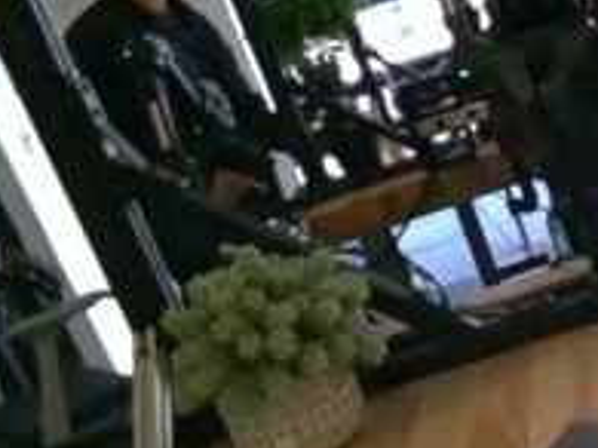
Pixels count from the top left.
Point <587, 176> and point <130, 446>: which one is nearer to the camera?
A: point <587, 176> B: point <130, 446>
A
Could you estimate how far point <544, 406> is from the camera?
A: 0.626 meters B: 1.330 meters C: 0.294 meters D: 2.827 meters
A
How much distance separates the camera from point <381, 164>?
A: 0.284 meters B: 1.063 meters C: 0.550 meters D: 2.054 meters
D
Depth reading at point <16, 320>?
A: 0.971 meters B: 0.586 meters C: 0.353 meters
A
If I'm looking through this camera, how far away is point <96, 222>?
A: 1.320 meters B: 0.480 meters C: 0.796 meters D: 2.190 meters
C
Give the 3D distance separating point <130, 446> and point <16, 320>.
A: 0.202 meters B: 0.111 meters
A
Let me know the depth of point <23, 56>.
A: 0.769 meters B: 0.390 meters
A
